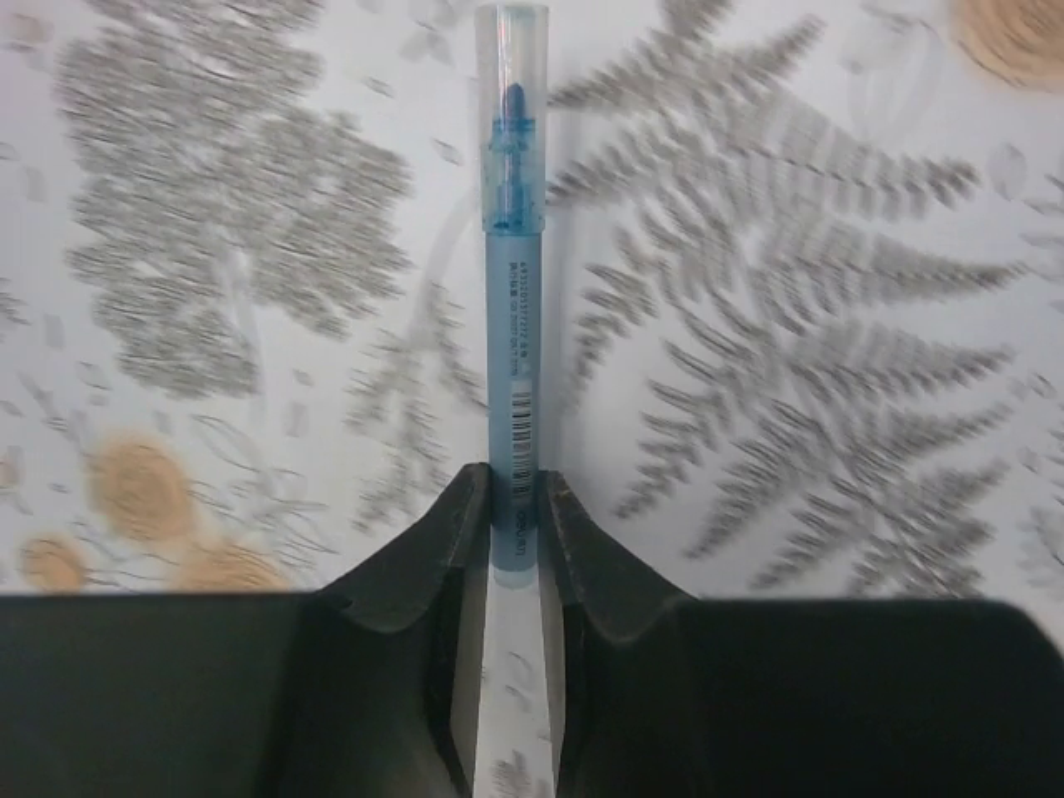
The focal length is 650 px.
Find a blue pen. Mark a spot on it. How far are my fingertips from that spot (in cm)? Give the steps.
Where the fingertips would meet: pixel (513, 484), depth ≈ 14.9 cm
Blue pen: pixel (511, 32), depth ≈ 11.7 cm
Ahead = object depth - fingertip depth = 11.7 - 14.9 = -3.2 cm
Right of the fingertips ≈ 0.0 cm
Down from the fingertips ≈ -8.5 cm
Total distance = sqrt(ahead^2 + right^2 + down^2) = sqrt((-3.2)^2 + 0.0^2 + (-8.5)^2) = 9.1 cm
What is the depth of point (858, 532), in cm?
15.1
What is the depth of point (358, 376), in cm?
16.0
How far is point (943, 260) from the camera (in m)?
0.137
